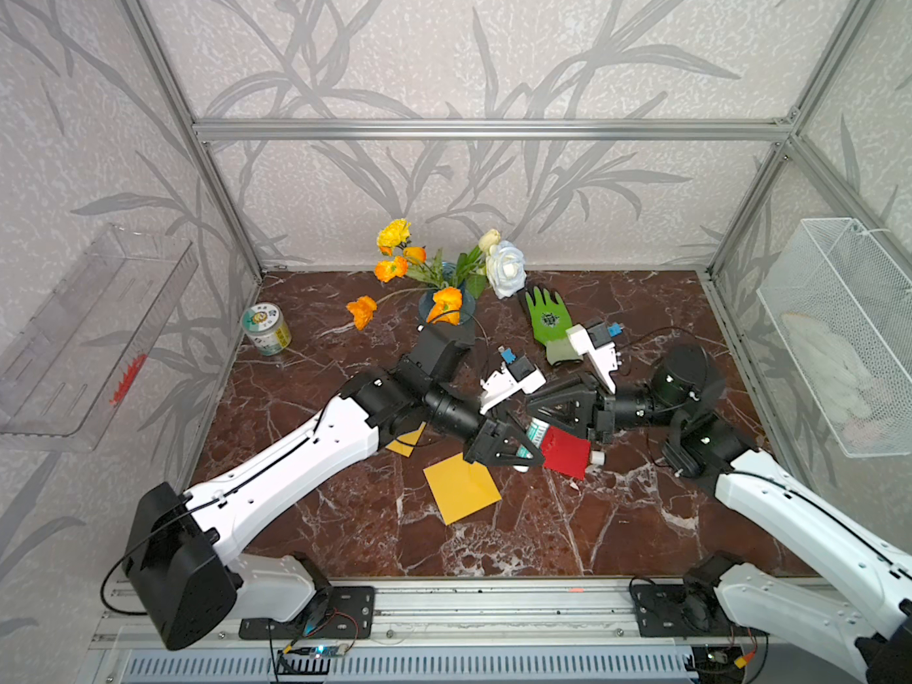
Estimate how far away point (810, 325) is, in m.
0.84
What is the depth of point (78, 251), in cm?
71.0
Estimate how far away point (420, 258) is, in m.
0.85
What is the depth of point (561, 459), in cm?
91.5
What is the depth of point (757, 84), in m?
0.91
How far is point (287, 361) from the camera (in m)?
1.07
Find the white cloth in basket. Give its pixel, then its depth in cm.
(838, 376), 77.6 cm
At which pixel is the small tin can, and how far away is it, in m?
(264, 322), 1.015 m
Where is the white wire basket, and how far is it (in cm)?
(892, 371), 61.9 cm
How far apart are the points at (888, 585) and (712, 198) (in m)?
0.89
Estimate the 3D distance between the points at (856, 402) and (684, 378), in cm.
42.8
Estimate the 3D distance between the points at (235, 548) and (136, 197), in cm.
68.2
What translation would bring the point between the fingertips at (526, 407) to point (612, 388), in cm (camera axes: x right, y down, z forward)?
10.3, -2.9, -2.8
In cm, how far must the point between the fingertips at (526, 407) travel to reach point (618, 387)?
11.9
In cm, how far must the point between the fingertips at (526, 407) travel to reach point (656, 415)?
16.1
